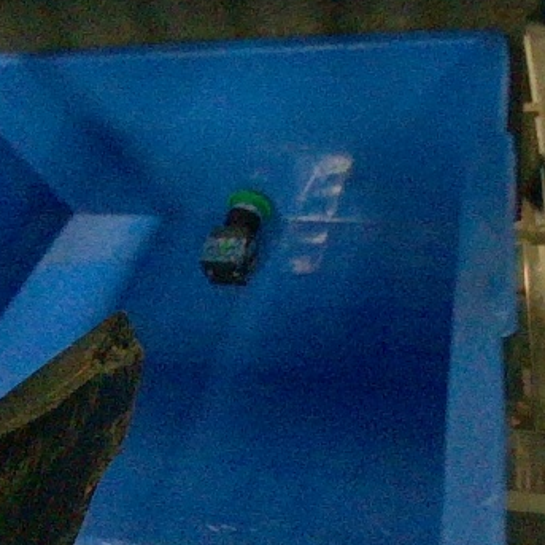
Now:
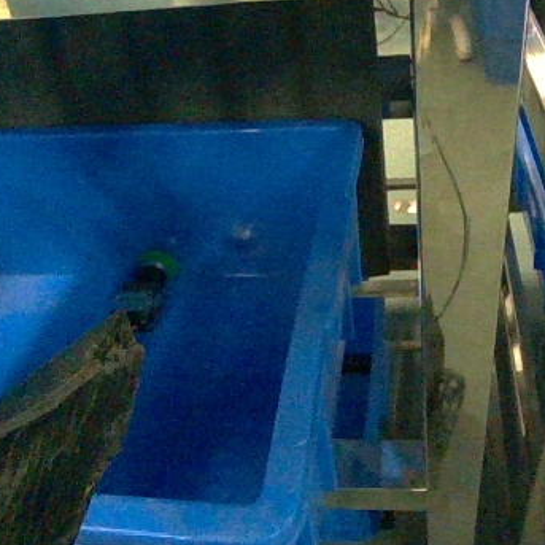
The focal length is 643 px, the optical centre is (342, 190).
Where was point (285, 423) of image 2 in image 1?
[459, 463]
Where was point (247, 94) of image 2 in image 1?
[358, 0]
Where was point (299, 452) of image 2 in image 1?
[487, 512]
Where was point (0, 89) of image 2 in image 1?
[64, 2]
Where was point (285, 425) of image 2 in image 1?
[459, 466]
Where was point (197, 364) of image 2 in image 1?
[300, 325]
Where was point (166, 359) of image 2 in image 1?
[263, 318]
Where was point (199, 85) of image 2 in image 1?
out of view
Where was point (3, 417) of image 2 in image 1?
on the gripper
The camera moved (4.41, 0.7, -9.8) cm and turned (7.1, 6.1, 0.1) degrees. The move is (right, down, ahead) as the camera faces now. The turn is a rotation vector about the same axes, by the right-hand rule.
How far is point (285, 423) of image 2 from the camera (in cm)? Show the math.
Same point in image 1: (459, 463)
Lens distortion: small
Corrected for the turn = (459, 463) rotated by (-7.1, -6.1, -0.1) degrees = (395, 558)
Shift in y = 558 − 423 = 135 px
Pixels from centre = 558 − 190 = 368 px
Depth = (focal length × move down − pixels from centre × move ahead) ÷ shift = (643 × 0.7 − 368 × (-9.8)) ÷ 135 = (450.1 − (-3606.4)) ÷ 135 = 4056.5 ÷ 135 = 30.0 cm
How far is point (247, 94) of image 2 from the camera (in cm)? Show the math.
Same point in image 1: (358, 0)
Lens distortion: small
Corrected for the turn = (358, 0) rotated by (-7.1, -6.1, -0.1) degrees = (290, 84)
Shift in x = 290 − 247 = 43 px
Pixels from centre = 290 − 342 = -52 px
Depth = (focal length × move right − pixels from centre × move ahead) ÷ shift = (643 × 4.41 − (-52) × (-9.8)) ÷ 43 = (2835.63 − 509.6) ÷ 43 = 2326.03 ÷ 43 = 54.1 cm
